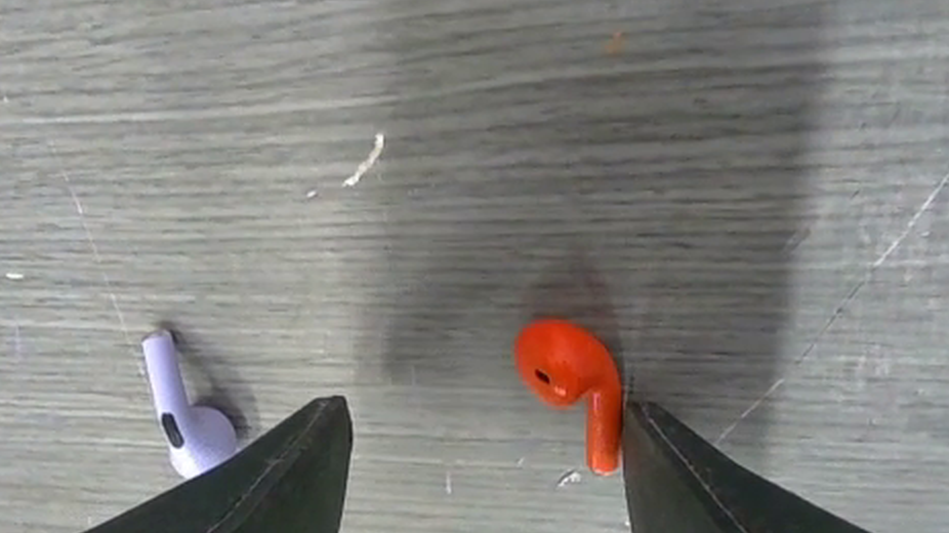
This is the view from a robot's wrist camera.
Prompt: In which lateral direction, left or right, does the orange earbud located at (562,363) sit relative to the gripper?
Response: right

